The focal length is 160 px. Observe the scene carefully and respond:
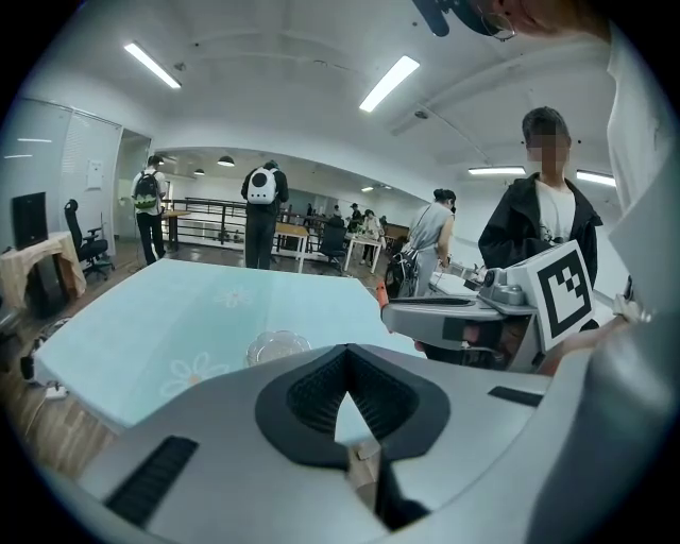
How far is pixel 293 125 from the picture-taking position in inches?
90.63

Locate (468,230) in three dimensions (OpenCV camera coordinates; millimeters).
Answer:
(3454, -1107, 3673)

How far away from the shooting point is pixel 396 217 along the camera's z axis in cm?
524.7

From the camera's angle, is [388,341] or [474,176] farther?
[474,176]

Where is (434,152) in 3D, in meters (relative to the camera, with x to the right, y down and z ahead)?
(2.228, -2.856, 3.052)

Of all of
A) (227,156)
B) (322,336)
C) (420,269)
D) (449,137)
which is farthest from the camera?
(227,156)

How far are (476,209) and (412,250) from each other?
3.919 meters

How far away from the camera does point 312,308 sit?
0.596 metres

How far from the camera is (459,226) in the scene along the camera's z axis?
3874 mm

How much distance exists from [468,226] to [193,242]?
22.041 ft

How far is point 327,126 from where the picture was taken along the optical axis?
8.095 ft

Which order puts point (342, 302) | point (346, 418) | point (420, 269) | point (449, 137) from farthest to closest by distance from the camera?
1. point (449, 137)
2. point (420, 269)
3. point (342, 302)
4. point (346, 418)

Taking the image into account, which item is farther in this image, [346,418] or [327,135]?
[327,135]

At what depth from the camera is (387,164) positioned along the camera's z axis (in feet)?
10.099

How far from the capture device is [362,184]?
4.741 m

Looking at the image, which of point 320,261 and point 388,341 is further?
point 320,261

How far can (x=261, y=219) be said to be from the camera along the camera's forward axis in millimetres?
1747

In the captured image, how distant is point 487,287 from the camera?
134 mm

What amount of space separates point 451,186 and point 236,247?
18.348 ft

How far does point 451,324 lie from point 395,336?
484mm

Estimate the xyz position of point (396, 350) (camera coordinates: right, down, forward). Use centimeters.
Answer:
(17.7, 25.6, 47.0)

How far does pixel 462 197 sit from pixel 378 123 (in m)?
3.055

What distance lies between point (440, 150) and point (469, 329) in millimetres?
4546
